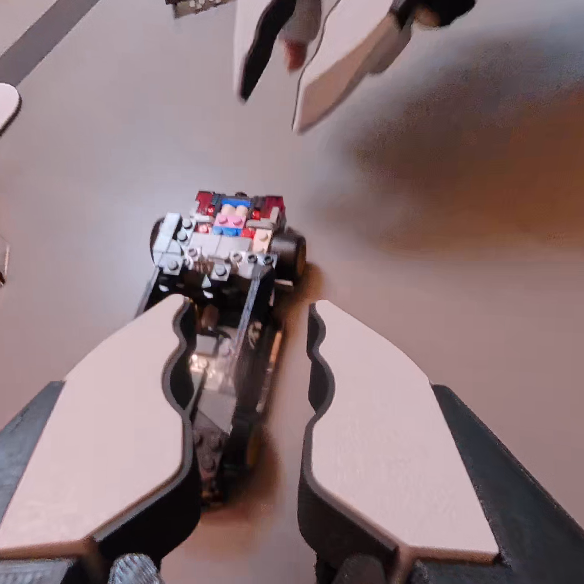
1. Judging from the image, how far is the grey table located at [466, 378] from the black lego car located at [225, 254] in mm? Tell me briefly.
125 mm
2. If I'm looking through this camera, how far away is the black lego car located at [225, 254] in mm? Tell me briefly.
It's about 214 mm away.
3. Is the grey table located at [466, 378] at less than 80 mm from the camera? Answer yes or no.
No.
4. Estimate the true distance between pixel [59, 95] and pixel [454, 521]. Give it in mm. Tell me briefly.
Roughly 397 mm in a straight line.
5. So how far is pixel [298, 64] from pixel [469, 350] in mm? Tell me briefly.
180 mm or so.
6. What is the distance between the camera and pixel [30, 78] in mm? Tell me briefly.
Somewhere near 362 mm.
